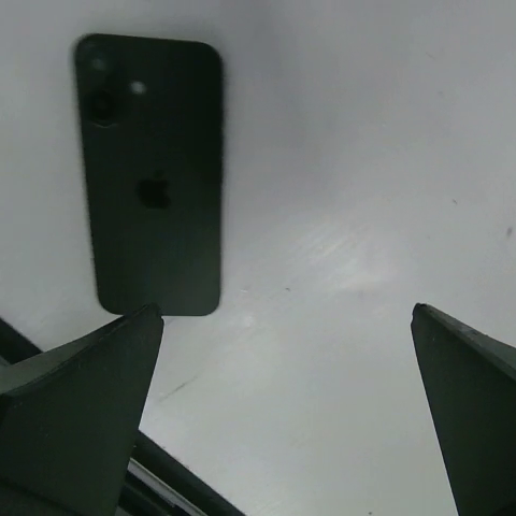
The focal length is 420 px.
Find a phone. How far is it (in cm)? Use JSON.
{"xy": [151, 94], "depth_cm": 20.4}
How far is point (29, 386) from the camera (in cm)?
7.7
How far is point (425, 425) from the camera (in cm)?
30.5
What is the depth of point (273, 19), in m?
0.20
